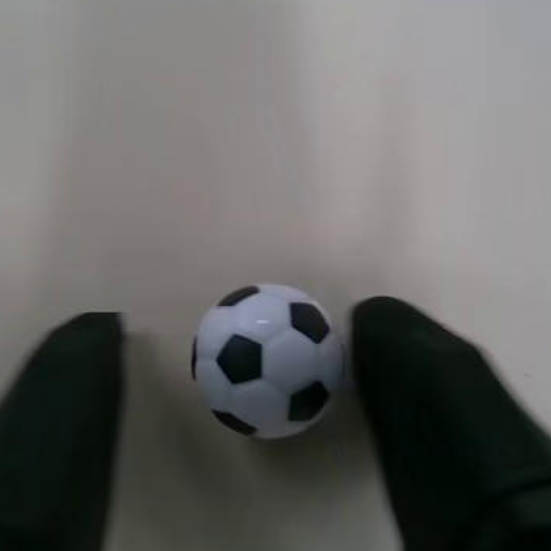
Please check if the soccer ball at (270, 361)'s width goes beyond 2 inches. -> no
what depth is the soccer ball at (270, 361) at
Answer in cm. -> Looks like 8.5 centimetres.
